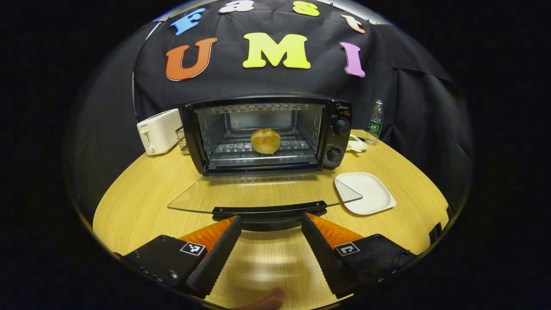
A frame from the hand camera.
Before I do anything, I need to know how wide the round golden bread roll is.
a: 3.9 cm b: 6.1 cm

b

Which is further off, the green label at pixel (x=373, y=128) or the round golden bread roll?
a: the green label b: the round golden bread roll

a

